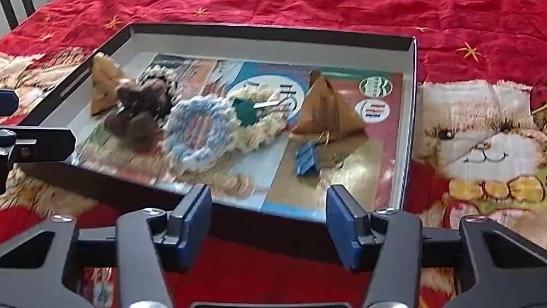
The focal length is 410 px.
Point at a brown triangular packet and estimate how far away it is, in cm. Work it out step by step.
Pixel: (326, 118)
Edge pixels: (303, 102), (363, 122)
Span in pixels = sqrt((363 - 303)**2 + (122 - 102)**2) = 63 px
Real span ~ 4.9 cm
Distance = focal length * real span / span in pixels = 410 * 4.9 / 63 = 31.9 cm
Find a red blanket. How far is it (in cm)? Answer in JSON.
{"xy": [526, 81], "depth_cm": 33.8}
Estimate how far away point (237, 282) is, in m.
0.23
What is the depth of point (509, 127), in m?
0.30
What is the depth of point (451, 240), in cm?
8.4
